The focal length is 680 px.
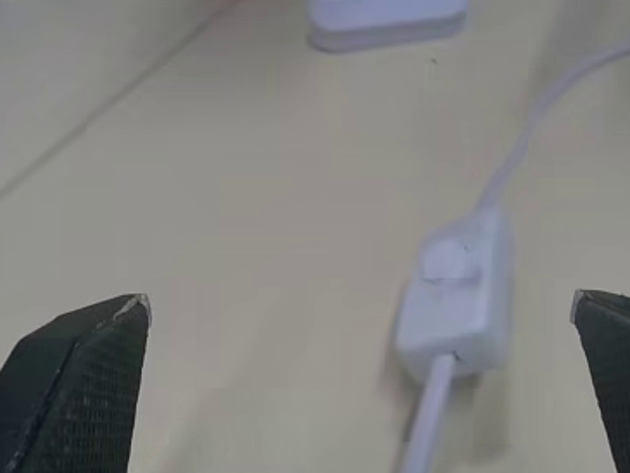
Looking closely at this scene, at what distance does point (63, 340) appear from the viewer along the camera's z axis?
3.03 inches

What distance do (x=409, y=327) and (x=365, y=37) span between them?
17.5 centimetres

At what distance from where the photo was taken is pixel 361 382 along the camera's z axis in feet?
0.590

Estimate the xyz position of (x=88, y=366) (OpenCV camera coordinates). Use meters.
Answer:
(-0.026, 0.015, 0.076)

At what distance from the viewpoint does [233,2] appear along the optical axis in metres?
0.357

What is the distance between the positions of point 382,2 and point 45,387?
0.271 meters

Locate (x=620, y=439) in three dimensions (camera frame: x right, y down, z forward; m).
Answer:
(0.041, 0.027, 0.090)

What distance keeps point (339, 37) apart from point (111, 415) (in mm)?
246

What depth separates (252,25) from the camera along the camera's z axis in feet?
1.107

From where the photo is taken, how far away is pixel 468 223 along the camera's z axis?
0.184m

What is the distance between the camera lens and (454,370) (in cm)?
16.4

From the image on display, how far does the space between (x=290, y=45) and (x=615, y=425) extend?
0.854 ft

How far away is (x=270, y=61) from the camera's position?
1.019 ft

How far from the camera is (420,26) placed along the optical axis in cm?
30.0

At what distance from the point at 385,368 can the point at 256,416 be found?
37mm

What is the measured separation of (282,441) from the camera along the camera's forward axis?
169mm

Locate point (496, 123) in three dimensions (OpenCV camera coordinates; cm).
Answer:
(6.7, -4.2, 25.5)
